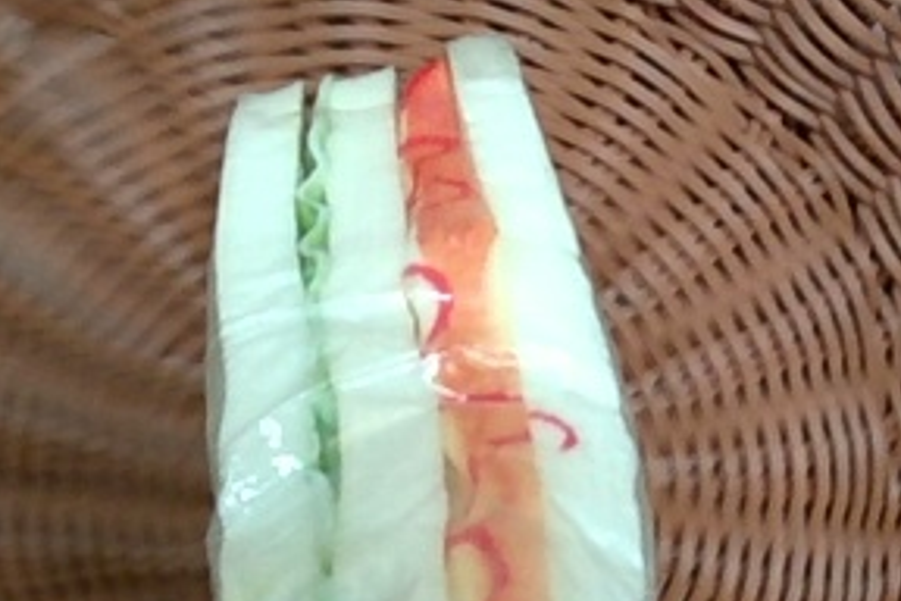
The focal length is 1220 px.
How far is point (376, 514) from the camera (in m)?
0.137
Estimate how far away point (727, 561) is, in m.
0.243
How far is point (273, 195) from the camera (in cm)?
16.6
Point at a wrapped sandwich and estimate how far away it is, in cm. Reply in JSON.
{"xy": [420, 533], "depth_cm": 13.6}
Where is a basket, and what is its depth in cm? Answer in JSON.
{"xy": [893, 345], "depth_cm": 24.8}
